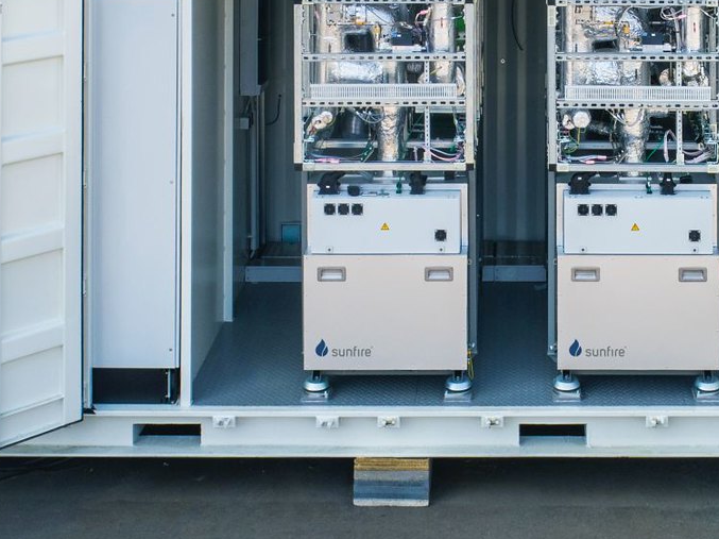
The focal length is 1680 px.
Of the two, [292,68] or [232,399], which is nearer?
[232,399]

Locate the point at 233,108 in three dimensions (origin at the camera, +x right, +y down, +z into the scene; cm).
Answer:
(-74, -94, 994)

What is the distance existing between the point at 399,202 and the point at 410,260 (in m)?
0.30

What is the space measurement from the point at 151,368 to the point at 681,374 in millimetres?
2761

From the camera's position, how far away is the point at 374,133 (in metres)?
9.08

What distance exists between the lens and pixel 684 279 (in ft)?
27.9

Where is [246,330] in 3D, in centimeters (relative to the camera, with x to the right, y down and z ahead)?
(-66, 35, 1008)

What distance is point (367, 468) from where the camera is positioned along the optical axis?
868 centimetres

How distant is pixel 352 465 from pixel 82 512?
1.51 meters

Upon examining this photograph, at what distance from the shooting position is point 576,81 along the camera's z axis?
343 inches

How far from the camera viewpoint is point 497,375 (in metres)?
9.06

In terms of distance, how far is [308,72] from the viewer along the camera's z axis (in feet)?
28.9

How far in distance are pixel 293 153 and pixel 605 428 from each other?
3.18 m

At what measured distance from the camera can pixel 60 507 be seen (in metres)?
8.80

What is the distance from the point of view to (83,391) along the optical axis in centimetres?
849

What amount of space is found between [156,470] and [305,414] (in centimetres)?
118

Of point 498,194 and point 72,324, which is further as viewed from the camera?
point 498,194

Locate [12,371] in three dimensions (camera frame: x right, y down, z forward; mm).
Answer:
(-1618, 472, 8146)

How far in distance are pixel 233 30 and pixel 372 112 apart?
1.43m

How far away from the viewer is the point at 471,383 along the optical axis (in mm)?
8881
